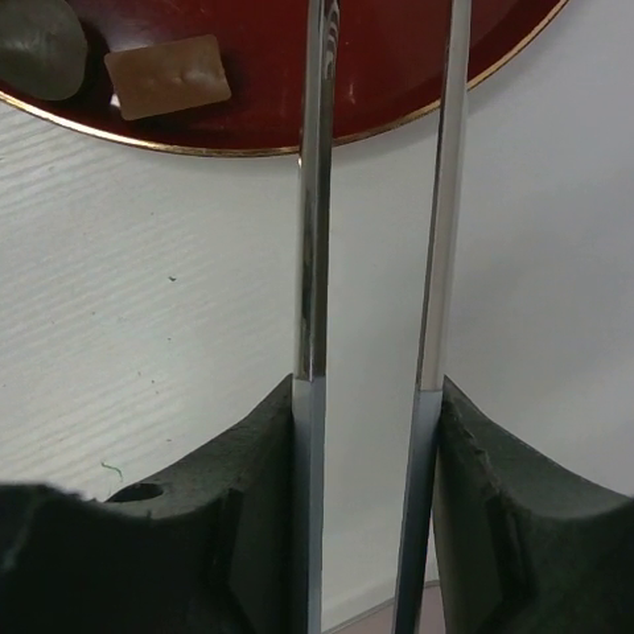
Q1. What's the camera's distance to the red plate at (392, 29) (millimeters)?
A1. approx. 210 millimeters

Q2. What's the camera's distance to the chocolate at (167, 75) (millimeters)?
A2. approx. 186 millimeters

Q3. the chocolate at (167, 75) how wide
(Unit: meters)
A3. approx. 0.021 meters

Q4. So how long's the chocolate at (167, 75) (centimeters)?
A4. approx. 3.5 centimeters

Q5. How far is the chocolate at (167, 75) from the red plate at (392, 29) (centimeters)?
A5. approx. 8.3 centimeters

